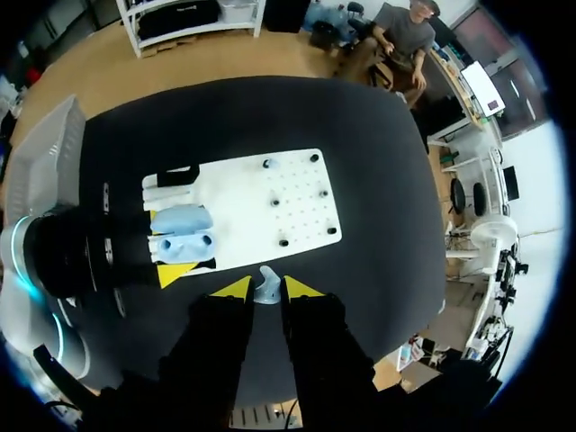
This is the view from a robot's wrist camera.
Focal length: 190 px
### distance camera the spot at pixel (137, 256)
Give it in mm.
231mm

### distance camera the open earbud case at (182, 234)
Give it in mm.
133mm

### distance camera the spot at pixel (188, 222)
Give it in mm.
129mm

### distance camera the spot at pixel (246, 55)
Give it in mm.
1186mm

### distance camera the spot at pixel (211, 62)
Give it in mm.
1117mm

